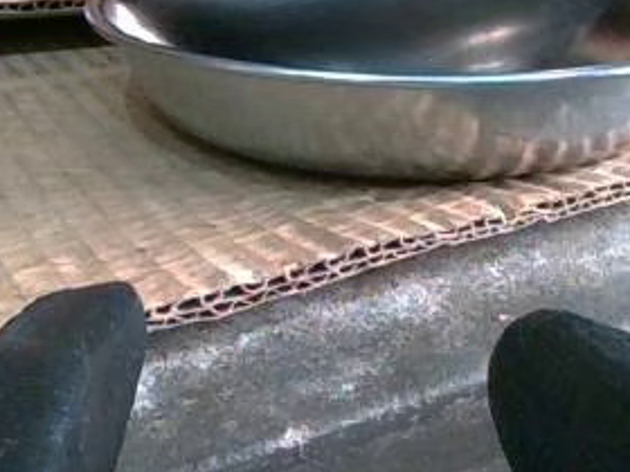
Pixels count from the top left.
Taking point [178, 412] as the reference, how far behind it is point [86, 266] in depth? (in millimetres)
Answer:
23 mm
Now determine: point [221, 187] or point [174, 266], which is farther from the camera?
Answer:
point [221, 187]
depth of point [520, 149]
(in millimetres)
Answer:
187 mm
